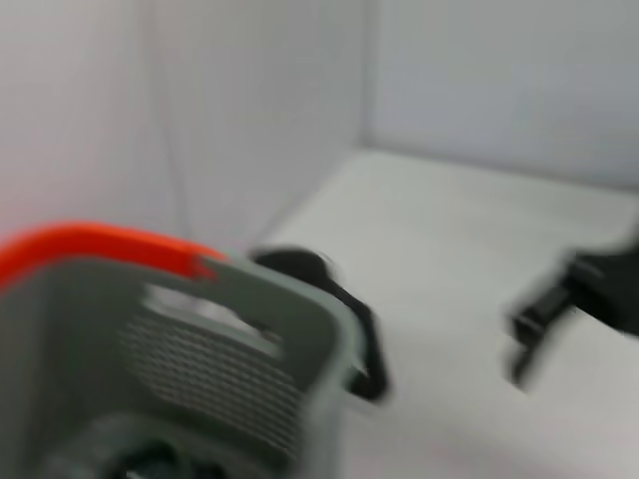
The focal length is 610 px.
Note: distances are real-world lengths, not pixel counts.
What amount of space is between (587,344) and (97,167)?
1.451 feet

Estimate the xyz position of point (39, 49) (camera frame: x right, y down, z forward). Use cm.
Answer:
(-18.2, -12.4, 40.0)

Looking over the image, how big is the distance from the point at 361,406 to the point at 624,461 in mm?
199

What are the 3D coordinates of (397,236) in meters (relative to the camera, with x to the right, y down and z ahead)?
(0.089, -0.003, 0.696)

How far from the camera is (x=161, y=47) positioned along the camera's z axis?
494mm

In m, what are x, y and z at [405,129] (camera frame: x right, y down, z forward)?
(0.121, -0.154, 0.859)

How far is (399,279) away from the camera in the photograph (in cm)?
63.8

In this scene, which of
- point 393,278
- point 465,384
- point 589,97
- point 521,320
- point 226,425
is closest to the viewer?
point 521,320

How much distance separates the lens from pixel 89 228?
40.7cm

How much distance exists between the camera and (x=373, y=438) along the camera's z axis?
1.578 feet

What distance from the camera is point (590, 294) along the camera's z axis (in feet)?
1.226

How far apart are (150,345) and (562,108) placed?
1.870 ft

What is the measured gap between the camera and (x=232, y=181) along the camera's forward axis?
62.7 cm

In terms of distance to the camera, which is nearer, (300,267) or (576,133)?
(300,267)

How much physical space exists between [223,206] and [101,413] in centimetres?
23.1

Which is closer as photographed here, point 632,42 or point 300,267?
point 300,267

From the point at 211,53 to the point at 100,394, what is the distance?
0.306 metres

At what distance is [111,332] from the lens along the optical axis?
1.466 feet

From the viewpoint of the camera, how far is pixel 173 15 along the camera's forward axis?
496 millimetres

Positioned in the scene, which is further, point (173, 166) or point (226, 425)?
point (173, 166)

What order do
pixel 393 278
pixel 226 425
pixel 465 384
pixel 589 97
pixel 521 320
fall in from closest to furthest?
pixel 521 320 < pixel 226 425 < pixel 465 384 < pixel 393 278 < pixel 589 97

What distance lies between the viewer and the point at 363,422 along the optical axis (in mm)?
494

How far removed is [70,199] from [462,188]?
0.486 meters
